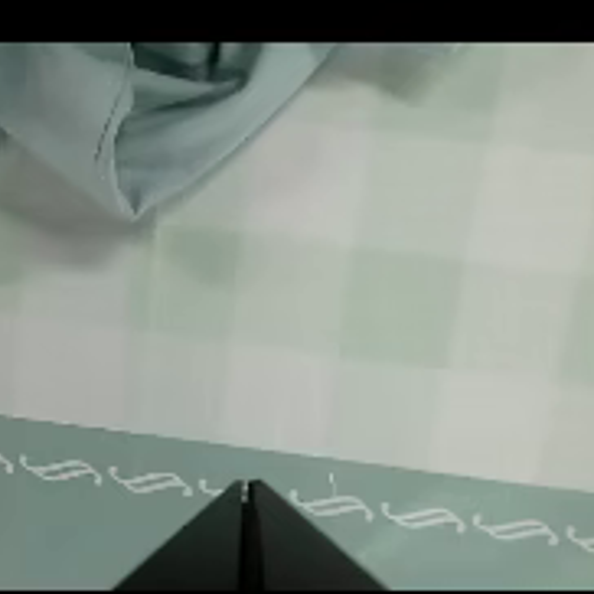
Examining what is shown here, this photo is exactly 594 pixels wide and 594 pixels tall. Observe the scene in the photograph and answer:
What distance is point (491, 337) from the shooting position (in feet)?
0.954

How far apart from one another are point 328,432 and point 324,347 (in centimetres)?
3.4

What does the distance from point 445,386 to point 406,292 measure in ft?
0.133

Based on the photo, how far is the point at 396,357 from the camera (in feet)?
0.955

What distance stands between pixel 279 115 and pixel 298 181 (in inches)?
0.95

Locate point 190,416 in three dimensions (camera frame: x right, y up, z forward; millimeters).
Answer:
(-42, -47, 292)

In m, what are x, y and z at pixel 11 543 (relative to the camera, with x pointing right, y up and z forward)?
(-0.118, -0.102, 0.296)

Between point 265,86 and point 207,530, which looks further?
point 265,86

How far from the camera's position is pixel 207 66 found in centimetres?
27.1

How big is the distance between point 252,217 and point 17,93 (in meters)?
0.094

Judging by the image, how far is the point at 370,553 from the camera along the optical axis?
11.91 inches

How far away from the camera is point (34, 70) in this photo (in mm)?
260

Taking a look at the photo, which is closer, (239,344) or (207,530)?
(207,530)

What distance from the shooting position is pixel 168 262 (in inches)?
11.13

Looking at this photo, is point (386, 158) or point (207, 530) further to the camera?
point (386, 158)

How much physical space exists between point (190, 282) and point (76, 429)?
0.249 feet

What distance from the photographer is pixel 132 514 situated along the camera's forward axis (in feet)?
0.977

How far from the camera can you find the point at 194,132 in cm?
27.4

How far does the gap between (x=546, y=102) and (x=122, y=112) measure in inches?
5.87

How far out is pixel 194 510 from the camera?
0.977ft

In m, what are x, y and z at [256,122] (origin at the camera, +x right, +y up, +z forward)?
(-0.015, 0.063, 0.275)
